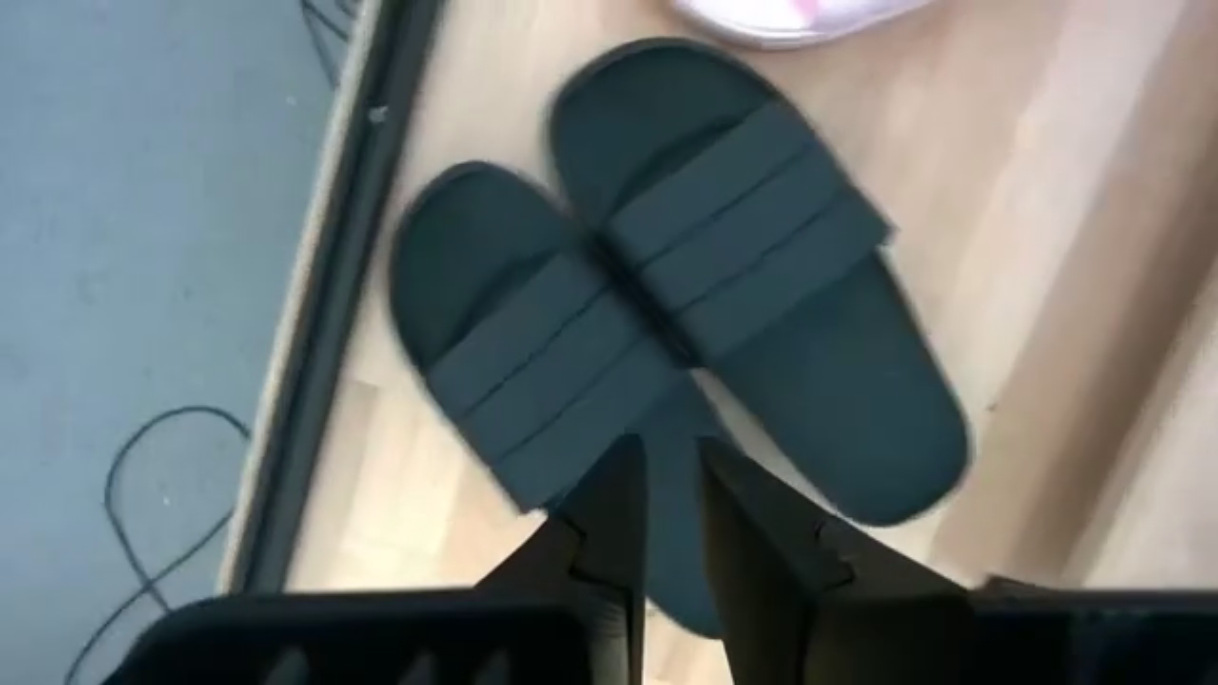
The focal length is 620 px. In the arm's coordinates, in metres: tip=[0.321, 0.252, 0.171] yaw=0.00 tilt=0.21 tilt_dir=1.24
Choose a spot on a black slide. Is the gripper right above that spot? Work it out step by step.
Black slide: at (716, 196)
Spot straight below the gripper: (622, 353)
Offset right in the image ≈ 0.035 m
Offset up in the image ≈ 0.055 m
Image right, in the arm's axes = (cos(yaw), sin(yaw)) = (cos(0.00), sin(0.00)) = (1.000, 0.000)
Image up, in the arm's axes = (-sin(yaw), cos(yaw)) = (0.000, 1.000)
Move = offset right × image right + offset up × image up = 0.035 × (1.000, 0.000) + 0.055 × (0.000, 1.000) = (0.035, 0.055) m
Target = tip + move = (0.321, 0.252) + (0.035, 0.055) = (0.356, 0.307) m
Length of the move = √(0.035² + 0.055²) = 0.065 m
Lined up (within 0.02 m)? 0.065 ≥ 0.02, so no
